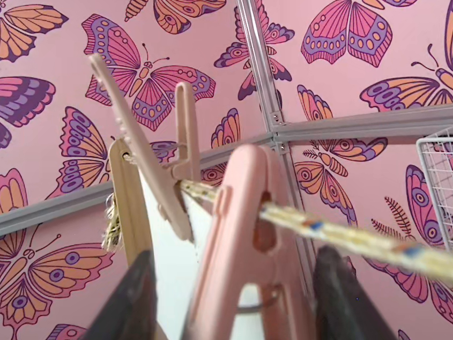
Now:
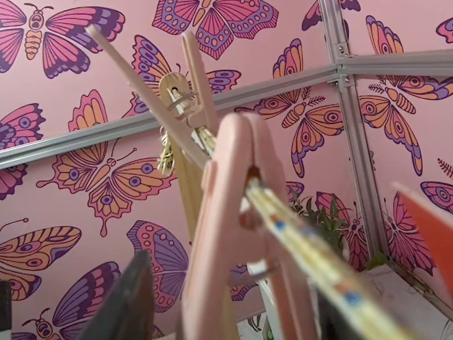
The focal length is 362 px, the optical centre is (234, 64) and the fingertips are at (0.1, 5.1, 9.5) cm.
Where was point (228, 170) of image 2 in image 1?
[245, 191]
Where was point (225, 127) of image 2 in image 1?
[239, 153]
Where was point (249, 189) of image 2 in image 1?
[263, 211]
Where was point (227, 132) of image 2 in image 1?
[241, 157]
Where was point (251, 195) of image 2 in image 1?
[268, 214]
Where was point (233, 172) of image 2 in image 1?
[250, 192]
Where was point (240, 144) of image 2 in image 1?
[257, 167]
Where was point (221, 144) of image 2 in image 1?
[235, 168]
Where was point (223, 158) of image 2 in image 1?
[239, 180]
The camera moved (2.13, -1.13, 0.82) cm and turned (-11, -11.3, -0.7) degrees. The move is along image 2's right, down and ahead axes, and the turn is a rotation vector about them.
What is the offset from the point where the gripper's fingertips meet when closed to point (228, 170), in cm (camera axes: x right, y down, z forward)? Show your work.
Match in image 1: (245, 191)
Lens distortion: small
Corrected for the turn = (245, 191) rotated by (11, 11.3, 0.7) degrees = (315, 120)
Disparity in x = 315 - 228 = 87 px
Pixels from centre = 315 - 234 = 81 px
Depth = (focal length * move right - pixels from centre * move ahead) / disparity = (362 * 2.13 - 81 * 0.82) / 87 = (771.06 - 66.42) / 87 = 704.64 / 87 = 8.1 cm
Right of the camera: about -0.1 cm
Down from the camera: about 2.2 cm
Offset = (right, down, depth) - fingertips = (-0.1, 2.2, 8.1) - (0.1, 5.1, 9.5) = (-0.2, -2.9, -1.4) cm
Would the fingertips close on that exact spot? no
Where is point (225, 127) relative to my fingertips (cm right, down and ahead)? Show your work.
Match in image 1: (239, 153)
Lens distortion: small
Corrected for the turn = (239, 153) rotated by (11, 11.3, 0.7) degrees = (310, 83)
Disparity in x = 310 - 225 = 85 px
Pixels from centre = 310 - 234 = 76 px
Depth = (focal length * move right - pixels from centre * move ahead) / disparity = (362 * 2.13 - 76 * 0.82) / 85 = (771.06 - 62.32) / 85 = 708.74 / 85 = 8.3 cm
Right of the camera = (x - centre x) * depth / focal length = (225 - 234) * 8.3 / 362 = -0.2 cm
Down from the camera = (y - centre y) * depth / focal length = (127 - 64) * 8.3 / 362 = 1.4 cm
Offset = (right, down, depth) - fingertips = (-0.2, 1.4, 8.3) - (0.1, 5.1, 9.5) = (-0.3, -3.7, -1.2) cm
Would the fingertips close on that exact spot? no
